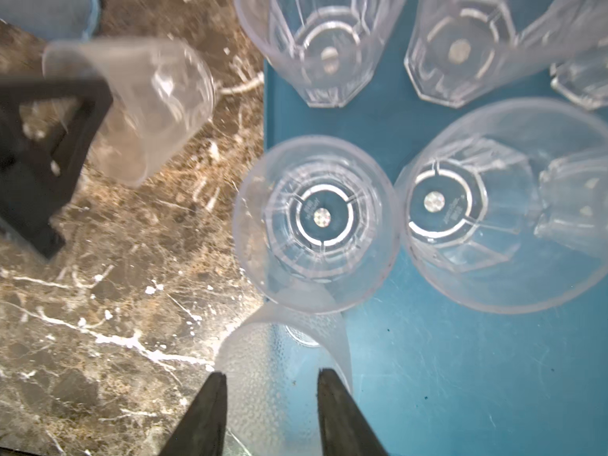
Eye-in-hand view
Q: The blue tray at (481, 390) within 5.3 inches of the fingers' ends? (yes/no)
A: No
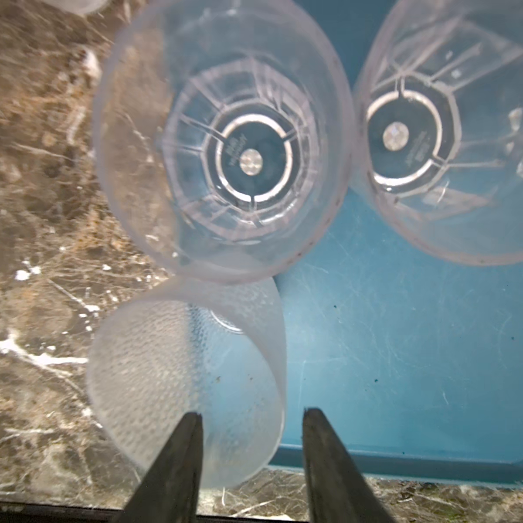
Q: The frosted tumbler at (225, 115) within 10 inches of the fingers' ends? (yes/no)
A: Yes
